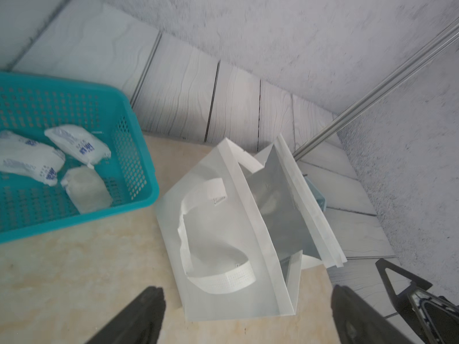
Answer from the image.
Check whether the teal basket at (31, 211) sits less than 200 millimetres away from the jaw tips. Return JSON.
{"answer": false}
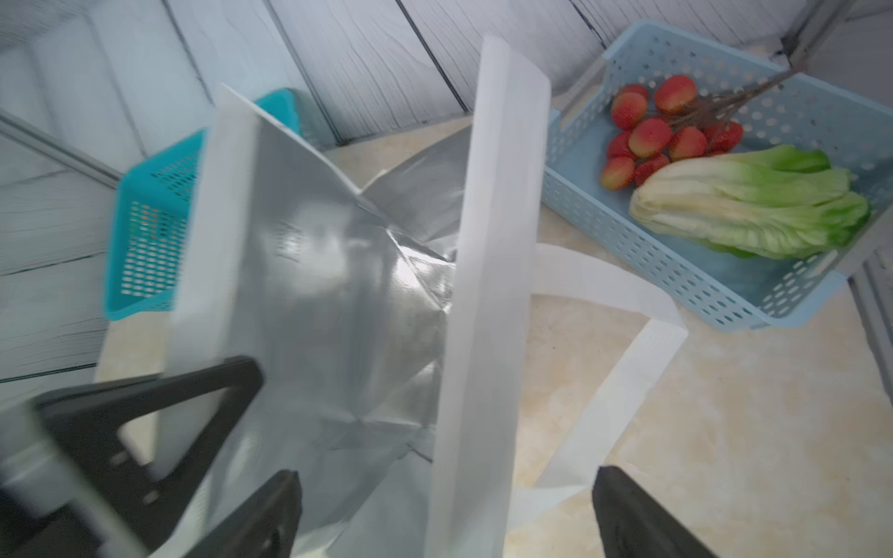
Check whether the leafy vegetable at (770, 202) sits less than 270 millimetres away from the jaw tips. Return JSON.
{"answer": false}
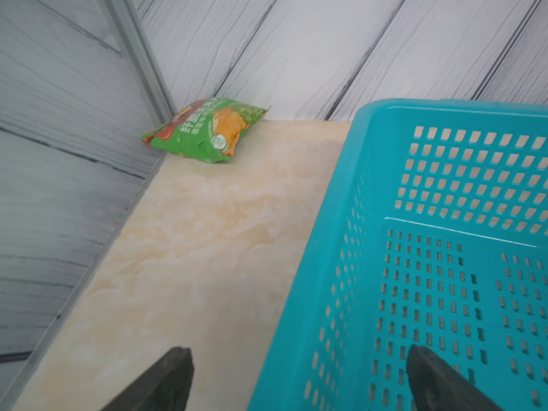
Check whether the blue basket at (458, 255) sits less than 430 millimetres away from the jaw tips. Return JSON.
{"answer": true}
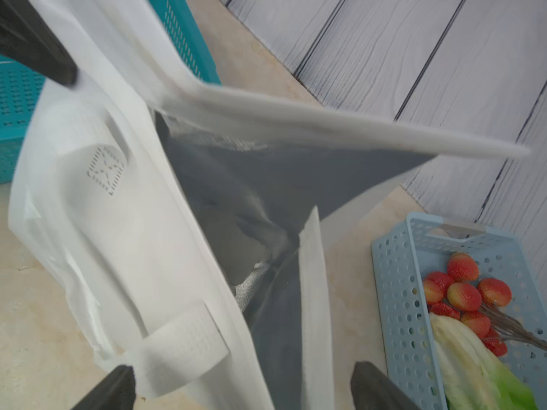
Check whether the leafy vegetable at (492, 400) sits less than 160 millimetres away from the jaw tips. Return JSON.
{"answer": false}
